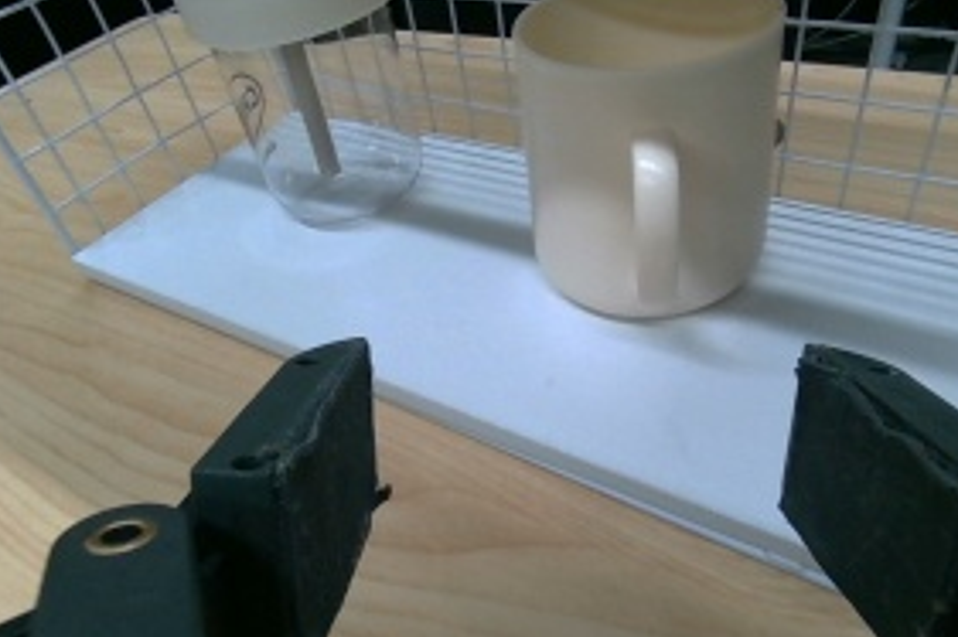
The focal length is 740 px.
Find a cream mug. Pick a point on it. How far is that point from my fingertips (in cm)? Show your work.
Where the fingertips would meet: pixel (579, 414), depth: about 11.2 cm
Cream mug: pixel (649, 45), depth: about 25.8 cm
Ahead = object depth - fingertip depth = 25.8 - 11.2 = 14.6 cm
Right of the fingertips: about 3.6 cm
Down from the fingertips: about -12.0 cm
Distance = sqrt(ahead^2 + right^2 + down^2) = sqrt(14.6^2 + 3.6^2 + (-12.0)^2) = 19.2 cm
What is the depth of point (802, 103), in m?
0.385
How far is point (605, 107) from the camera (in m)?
0.206
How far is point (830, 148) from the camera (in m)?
0.352
